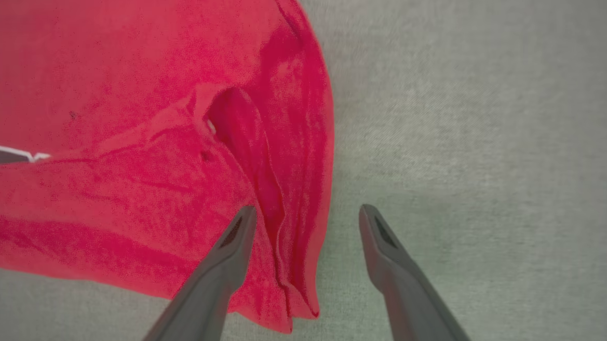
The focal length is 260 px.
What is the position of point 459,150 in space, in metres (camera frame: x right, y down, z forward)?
(0.084, -0.011, 0.139)

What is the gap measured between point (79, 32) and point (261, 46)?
12.1 cm

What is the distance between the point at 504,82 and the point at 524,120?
23 mm

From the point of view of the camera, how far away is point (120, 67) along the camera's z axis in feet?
0.493

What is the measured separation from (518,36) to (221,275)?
193 millimetres

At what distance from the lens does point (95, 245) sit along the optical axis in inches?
5.92

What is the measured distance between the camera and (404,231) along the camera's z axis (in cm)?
13.8

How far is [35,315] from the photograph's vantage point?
161 mm

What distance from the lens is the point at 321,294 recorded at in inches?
5.61

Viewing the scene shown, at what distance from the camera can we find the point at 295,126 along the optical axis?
0.459 ft

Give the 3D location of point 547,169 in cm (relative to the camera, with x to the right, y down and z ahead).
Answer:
(13.0, 0.0, 13.5)

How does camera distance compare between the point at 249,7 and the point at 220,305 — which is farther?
the point at 249,7

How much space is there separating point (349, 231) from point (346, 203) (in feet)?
0.049

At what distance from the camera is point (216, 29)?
0.454 ft

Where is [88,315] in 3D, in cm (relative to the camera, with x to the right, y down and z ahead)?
(-13.7, 9.2, 15.7)

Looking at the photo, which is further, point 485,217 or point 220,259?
point 485,217

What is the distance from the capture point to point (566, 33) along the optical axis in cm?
14.1

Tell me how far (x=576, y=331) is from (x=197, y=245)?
0.698 ft

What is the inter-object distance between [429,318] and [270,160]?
3.85 inches

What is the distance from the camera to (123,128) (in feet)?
0.481

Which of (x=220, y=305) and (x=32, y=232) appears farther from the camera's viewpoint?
(x=32, y=232)
